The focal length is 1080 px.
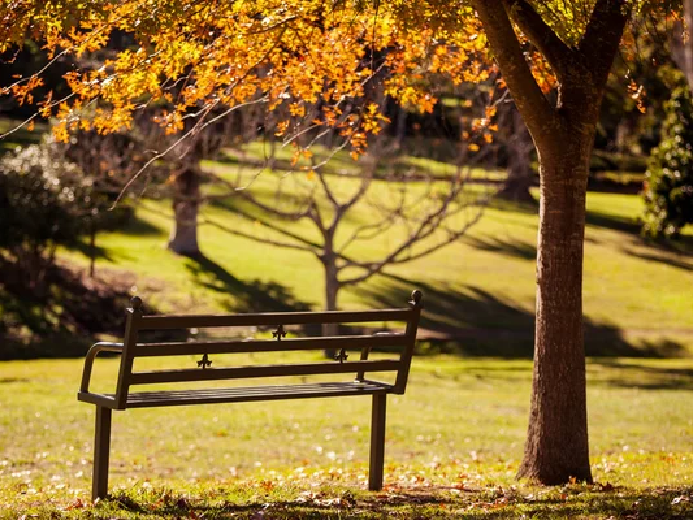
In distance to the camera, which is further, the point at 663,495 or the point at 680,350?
the point at 680,350

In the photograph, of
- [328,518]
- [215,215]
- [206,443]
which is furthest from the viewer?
[215,215]

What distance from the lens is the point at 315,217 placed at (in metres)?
24.0

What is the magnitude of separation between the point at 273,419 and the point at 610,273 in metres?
22.1

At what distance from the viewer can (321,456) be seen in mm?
11826

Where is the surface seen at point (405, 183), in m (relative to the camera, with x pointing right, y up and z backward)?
(1.30, 1.69, -23.95)

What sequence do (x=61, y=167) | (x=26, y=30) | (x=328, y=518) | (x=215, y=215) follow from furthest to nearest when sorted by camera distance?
(x=215, y=215)
(x=61, y=167)
(x=26, y=30)
(x=328, y=518)

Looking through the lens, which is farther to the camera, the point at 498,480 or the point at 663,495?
the point at 498,480

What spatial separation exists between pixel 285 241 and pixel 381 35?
85.1 feet

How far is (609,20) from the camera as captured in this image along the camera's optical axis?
758cm

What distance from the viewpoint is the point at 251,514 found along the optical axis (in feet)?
20.4

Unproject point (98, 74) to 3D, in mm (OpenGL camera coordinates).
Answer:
(-1848, 1379, -8023)

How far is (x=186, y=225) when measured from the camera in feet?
105

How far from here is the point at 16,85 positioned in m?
8.10

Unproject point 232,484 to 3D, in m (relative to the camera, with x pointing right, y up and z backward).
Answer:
(-0.85, -1.67, -8.04)

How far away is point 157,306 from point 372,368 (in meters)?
19.9

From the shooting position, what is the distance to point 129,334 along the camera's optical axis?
249 inches

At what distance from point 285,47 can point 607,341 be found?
2002 centimetres

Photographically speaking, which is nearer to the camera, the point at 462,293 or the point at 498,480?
the point at 498,480

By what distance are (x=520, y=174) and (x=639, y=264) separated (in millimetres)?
11933

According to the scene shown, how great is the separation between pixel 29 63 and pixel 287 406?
2064cm

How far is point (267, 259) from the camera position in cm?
3345

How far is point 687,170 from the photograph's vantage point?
2515 cm
